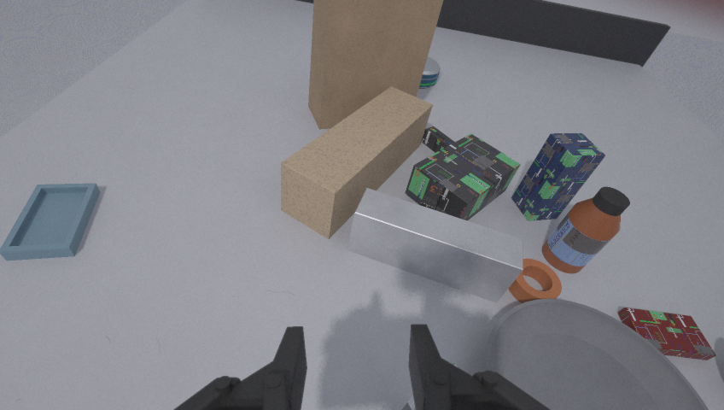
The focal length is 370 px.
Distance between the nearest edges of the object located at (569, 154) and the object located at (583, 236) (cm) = 3.4
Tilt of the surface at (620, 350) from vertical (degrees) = 56
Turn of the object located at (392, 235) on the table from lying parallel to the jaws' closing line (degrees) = 19
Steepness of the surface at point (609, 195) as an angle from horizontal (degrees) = 1
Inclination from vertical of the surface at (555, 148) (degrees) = 0
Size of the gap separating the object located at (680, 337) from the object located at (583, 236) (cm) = 5.5
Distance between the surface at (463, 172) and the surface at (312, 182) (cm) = 19.4
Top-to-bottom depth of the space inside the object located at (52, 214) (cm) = 0.8
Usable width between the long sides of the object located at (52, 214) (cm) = 4.3
